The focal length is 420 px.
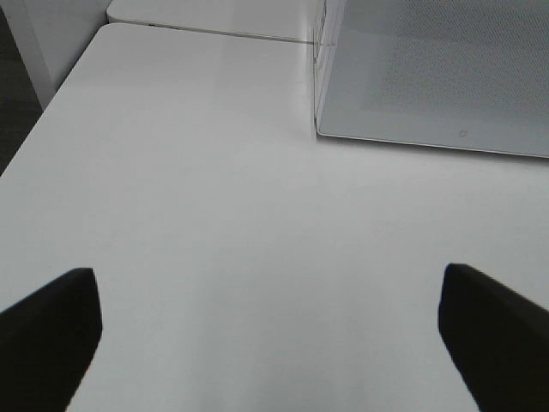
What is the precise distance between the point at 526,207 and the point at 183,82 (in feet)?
1.510

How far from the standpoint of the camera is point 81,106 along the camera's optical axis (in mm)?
551

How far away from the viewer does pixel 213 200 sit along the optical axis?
1.509 feet

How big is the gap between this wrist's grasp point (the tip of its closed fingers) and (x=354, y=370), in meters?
0.266

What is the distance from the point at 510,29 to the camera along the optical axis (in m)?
0.407

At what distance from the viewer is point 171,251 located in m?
0.413

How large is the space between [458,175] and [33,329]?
0.500m

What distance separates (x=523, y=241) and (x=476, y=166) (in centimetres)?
10.9

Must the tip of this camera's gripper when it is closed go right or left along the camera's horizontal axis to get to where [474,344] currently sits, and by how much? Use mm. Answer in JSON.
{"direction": "right", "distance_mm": 50}

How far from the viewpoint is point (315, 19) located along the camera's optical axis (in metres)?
0.726

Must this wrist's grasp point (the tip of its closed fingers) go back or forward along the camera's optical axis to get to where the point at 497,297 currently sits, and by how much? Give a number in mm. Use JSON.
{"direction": "back", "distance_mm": 23}

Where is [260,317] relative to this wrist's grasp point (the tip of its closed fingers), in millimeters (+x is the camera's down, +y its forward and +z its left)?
(83, 254, 11)

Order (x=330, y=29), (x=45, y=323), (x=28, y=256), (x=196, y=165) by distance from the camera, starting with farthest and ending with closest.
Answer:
(x=196, y=165)
(x=330, y=29)
(x=28, y=256)
(x=45, y=323)

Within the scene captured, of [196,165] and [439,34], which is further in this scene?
[196,165]

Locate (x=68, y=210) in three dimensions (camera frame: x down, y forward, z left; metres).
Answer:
(0.024, 0.438, 0.210)

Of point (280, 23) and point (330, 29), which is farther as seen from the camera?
point (280, 23)

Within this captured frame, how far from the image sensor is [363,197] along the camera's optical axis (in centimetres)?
47.5

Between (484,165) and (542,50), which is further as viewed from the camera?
(484,165)

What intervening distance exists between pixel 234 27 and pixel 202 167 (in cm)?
32.9

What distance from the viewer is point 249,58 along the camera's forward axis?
25.59 inches

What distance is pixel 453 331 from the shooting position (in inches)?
4.52

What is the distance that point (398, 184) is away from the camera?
0.492 meters

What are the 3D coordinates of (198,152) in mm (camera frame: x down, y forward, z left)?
(-42, 508, 89)

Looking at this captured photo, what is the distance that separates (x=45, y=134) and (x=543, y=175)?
0.600 meters

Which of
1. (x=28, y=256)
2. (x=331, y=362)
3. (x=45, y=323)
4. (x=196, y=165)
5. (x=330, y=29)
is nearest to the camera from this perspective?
(x=45, y=323)

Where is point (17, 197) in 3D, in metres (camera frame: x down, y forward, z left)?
(0.011, 0.445, 0.266)

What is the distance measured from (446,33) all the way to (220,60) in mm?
338
